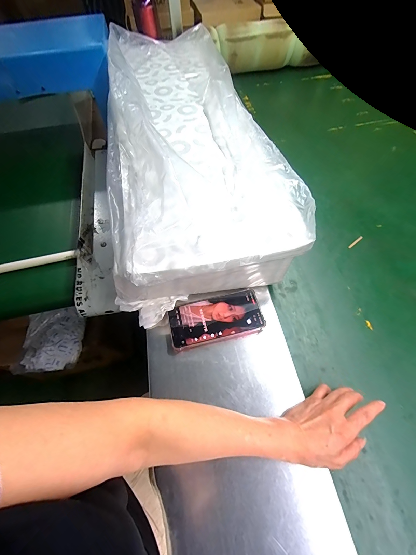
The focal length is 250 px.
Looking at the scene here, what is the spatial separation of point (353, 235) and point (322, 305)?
0.210 m

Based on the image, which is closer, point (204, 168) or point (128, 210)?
point (128, 210)

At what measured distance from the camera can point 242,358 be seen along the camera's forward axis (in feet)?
1.366

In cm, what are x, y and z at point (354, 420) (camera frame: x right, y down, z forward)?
(18.9, 18.6, 32.5)

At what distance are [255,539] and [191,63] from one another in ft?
3.477

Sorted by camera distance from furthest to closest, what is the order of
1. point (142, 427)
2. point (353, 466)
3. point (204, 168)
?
point (204, 168), point (353, 466), point (142, 427)

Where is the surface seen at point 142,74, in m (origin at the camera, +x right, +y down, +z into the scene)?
(-0.188, -0.580, 0.717)

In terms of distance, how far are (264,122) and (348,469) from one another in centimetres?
92.4

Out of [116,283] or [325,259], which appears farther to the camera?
[325,259]

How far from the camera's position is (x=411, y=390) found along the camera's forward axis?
16.58 inches

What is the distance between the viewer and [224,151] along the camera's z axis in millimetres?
515

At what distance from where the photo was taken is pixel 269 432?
312 mm

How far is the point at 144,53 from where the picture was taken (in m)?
0.788

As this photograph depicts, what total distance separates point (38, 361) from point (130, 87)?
2.760ft

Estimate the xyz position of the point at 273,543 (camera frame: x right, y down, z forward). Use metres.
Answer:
(0.079, 0.321, 0.303)

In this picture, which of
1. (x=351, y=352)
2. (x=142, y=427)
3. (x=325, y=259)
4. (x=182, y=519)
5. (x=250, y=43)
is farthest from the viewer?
(x=250, y=43)

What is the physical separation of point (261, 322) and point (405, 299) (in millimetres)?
309

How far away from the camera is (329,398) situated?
36.6 cm

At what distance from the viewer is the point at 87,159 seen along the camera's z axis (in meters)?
0.772

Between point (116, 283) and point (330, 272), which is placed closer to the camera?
point (116, 283)

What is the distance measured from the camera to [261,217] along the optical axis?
0.422 m

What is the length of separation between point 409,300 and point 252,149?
42.8cm

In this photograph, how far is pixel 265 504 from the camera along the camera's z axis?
322mm
